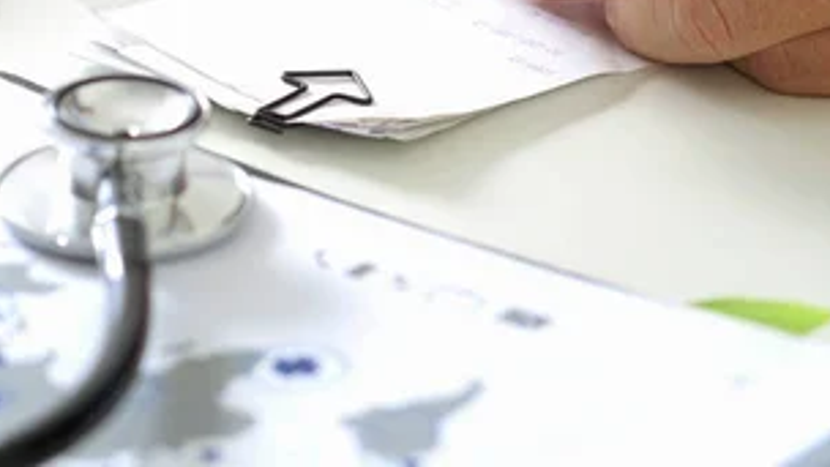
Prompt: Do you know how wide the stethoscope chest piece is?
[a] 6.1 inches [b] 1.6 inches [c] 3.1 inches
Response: [b]

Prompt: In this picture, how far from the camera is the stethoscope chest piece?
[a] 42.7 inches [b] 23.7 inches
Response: [b]

